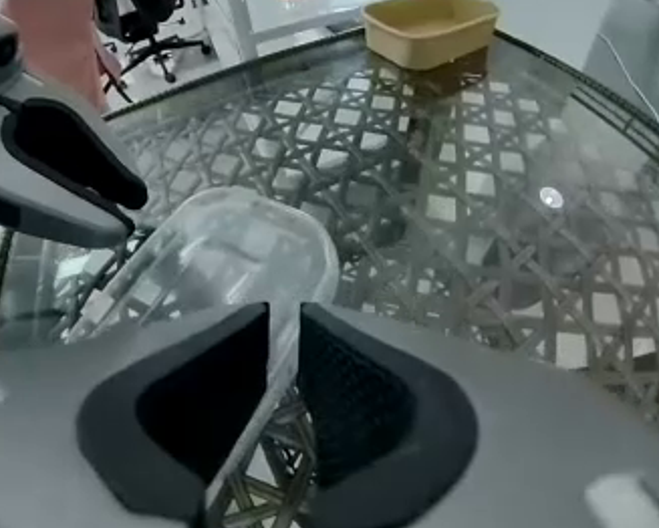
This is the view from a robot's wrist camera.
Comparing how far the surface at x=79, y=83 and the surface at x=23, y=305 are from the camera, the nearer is the surface at x=23, y=305.
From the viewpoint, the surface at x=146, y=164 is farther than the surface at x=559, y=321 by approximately 0.08 meters.
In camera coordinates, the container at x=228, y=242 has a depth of 0.21 meters.
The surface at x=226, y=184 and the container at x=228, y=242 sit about 0.06 meters from each other.
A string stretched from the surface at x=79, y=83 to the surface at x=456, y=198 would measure 1.30 meters.
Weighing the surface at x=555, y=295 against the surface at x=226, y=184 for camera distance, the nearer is the surface at x=555, y=295.
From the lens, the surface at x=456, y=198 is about 0.22 meters away.
